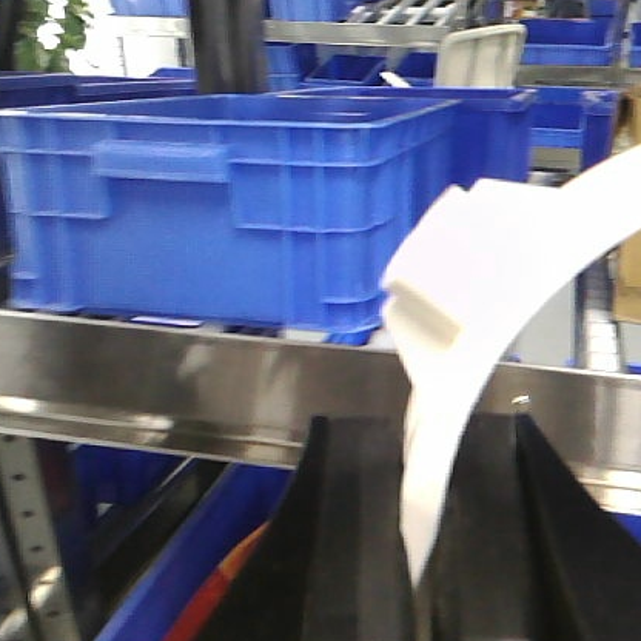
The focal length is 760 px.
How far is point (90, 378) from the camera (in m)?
0.566
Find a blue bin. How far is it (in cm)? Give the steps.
Location: (230, 208)
Opposite edges: (9, 207), (411, 216)
Span in pixels = √((411 − 9)² + (216 − 207)²) = 402 px
Actual span ≈ 33.3 cm
Depth = focal length × actual span ÷ span in pixels = 760 × 33.3 ÷ 402 = 63.0 cm
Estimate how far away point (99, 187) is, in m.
0.605
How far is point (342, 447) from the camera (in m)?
0.105
